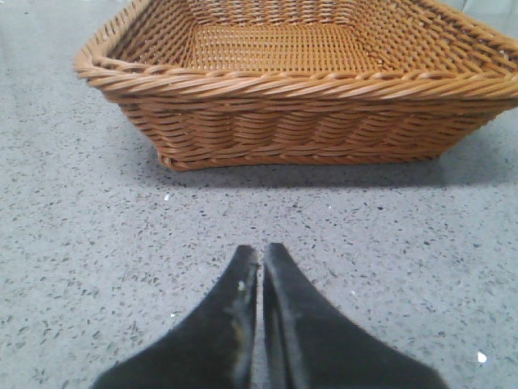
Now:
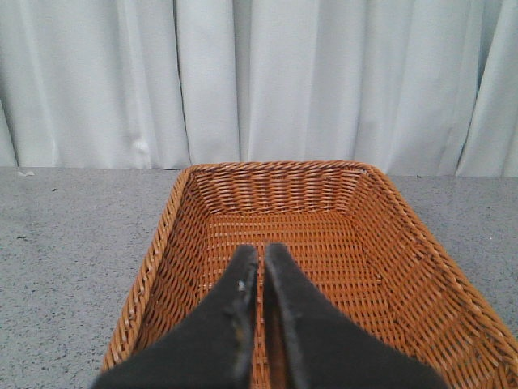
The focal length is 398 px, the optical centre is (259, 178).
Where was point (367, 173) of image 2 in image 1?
out of view
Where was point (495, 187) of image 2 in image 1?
[503, 19]
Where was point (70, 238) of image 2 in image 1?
[45, 43]
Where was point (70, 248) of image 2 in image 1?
[47, 50]
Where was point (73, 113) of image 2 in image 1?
out of view
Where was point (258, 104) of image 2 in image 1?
out of view
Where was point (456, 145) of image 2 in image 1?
out of view
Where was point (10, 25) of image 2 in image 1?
out of view
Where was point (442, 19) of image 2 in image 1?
out of view
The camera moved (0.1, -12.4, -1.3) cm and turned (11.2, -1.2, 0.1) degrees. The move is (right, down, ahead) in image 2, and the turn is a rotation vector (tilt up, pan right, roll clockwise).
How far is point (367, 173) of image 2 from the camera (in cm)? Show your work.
Match in image 1: out of view, so can't triangulate
Depth by eye: about 47.9 cm
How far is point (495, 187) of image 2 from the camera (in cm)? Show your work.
Match in image 1: (503, 19)
Lens distortion: small
With the camera's turn undone = (503, 19) rotated by (-11.2, 1.2, -0.1) degrees = (500, 102)
Disparity in y = 102 - 187 = -85 px
Pixels from centre = 102 - 178 = -76 px
Depth = (focal length * move down - pixels from centre * move ahead) / disparity = (398 * (-12.4) - (-76) * (-1.3)) / (-85) = (-4935.2 - 98.8) / (-85) = -5034 / (-85) = 59.2 cm
